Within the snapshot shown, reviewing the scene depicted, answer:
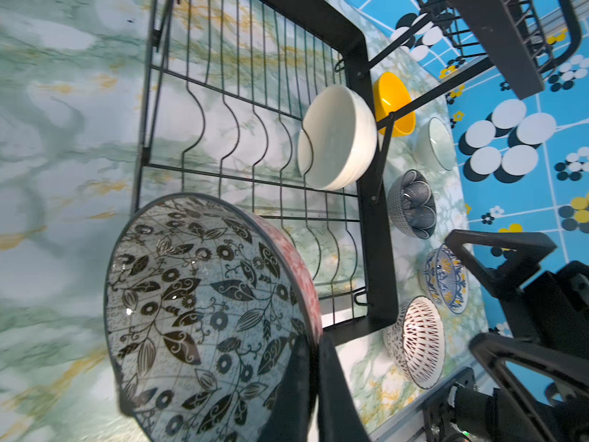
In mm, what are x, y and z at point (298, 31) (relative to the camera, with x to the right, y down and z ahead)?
(7, -279, 375)

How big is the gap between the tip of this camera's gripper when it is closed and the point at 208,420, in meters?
0.078

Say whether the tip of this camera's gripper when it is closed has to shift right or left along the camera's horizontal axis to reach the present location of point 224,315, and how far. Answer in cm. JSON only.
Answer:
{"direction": "left", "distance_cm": 4.8}

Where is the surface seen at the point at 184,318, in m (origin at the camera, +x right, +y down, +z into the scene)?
(-0.066, 0.055, 0.158)

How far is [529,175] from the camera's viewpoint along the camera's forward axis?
23.68 inches

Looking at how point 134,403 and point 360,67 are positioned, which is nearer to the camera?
point 134,403

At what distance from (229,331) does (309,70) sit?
1.194ft

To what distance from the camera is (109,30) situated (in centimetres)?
23.7

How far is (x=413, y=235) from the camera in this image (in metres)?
0.409

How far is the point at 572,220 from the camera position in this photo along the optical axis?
1.751 feet

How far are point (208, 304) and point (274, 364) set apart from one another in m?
0.054

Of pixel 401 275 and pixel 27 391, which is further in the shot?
pixel 401 275

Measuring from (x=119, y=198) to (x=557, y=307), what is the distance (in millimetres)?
368

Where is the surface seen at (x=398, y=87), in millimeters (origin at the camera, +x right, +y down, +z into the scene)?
(201, -239, 451)

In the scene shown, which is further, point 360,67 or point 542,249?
point 360,67

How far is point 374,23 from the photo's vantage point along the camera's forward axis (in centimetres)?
55.8

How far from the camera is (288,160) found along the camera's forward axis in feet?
1.073

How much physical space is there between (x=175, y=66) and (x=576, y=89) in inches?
33.65

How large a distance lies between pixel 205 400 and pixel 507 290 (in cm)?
25.5

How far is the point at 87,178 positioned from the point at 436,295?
50.6cm

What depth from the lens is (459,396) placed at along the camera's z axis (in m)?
0.449

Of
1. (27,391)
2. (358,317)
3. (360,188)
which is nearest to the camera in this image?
(27,391)

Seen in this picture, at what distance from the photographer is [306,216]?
33.1 cm

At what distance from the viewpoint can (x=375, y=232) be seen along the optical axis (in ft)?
1.148

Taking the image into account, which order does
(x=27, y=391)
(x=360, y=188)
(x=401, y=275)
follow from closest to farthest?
(x=27, y=391)
(x=360, y=188)
(x=401, y=275)

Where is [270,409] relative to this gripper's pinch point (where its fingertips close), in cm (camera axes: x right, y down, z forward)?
(-1.7, 3.8, 2.5)

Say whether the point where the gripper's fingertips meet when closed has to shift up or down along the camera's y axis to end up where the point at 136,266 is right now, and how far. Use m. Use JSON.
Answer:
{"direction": "up", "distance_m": 0.023}
